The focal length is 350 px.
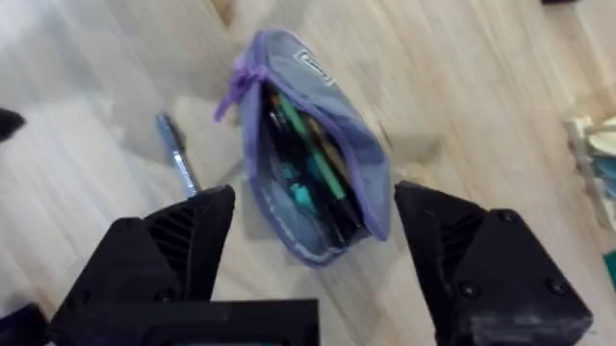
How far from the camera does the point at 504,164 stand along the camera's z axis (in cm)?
37.2

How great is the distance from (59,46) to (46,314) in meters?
0.282

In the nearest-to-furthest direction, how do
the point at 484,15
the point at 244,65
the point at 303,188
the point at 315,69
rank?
the point at 244,65, the point at 315,69, the point at 303,188, the point at 484,15

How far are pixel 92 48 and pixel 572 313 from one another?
42.0cm

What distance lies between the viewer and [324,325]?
0.384m

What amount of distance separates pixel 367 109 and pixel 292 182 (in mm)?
110

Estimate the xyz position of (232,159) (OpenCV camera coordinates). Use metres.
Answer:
(-0.083, -0.009, 0.365)

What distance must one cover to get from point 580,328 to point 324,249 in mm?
223

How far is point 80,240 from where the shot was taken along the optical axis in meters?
0.370

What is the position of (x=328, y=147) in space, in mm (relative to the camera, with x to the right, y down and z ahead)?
(15, -19, 322)

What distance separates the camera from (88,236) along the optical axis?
0.370 meters

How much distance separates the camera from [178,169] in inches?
14.18

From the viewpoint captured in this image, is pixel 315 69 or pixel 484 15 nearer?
pixel 315 69

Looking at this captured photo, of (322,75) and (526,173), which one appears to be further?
(526,173)

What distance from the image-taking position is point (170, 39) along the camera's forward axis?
0.353 metres

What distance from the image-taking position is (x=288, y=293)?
38.1 centimetres

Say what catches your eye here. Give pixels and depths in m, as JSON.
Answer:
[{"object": "bag", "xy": [308, 144], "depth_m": 0.319}]

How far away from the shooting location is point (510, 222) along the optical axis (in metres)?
0.137
